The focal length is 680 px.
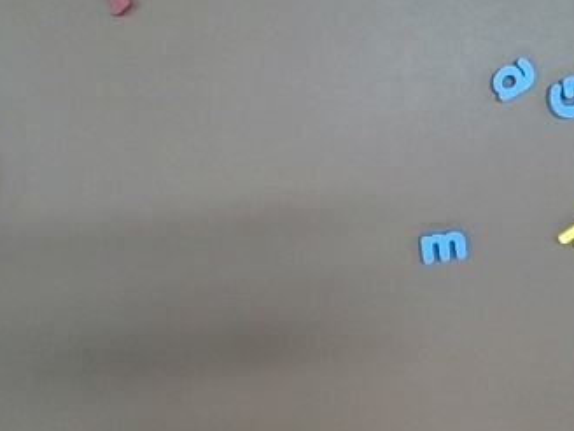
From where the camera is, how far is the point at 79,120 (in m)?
0.578

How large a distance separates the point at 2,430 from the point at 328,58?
44.1 cm

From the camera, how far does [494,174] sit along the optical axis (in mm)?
546

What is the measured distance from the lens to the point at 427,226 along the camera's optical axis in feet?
1.829

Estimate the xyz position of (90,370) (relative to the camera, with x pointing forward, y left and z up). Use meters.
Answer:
(0.610, 0.174, -0.138)

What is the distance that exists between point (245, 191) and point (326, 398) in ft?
0.636

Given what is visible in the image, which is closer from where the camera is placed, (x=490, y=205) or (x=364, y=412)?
(x=490, y=205)

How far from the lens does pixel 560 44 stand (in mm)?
526

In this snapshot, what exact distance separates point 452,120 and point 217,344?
27.5cm

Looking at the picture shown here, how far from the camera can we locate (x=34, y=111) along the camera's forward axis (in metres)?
0.581

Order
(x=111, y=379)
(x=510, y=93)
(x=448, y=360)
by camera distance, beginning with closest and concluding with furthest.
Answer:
1. (x=510, y=93)
2. (x=448, y=360)
3. (x=111, y=379)

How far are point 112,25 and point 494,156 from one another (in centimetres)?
32.1

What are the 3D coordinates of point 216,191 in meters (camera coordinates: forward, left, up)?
(0.573, 0.057, 0.018)

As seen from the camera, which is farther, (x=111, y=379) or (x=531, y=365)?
(x=111, y=379)

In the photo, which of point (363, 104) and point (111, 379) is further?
point (111, 379)

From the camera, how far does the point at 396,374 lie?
1.895 feet

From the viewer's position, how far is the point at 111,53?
0.567 meters

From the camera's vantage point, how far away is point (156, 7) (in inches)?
21.95

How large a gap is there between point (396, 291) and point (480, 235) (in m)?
0.085

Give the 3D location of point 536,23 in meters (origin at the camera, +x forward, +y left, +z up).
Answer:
(0.527, -0.195, 0.149)

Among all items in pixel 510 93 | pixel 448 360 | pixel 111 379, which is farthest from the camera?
pixel 111 379

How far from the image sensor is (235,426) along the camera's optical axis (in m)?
0.602

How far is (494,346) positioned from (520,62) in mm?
235
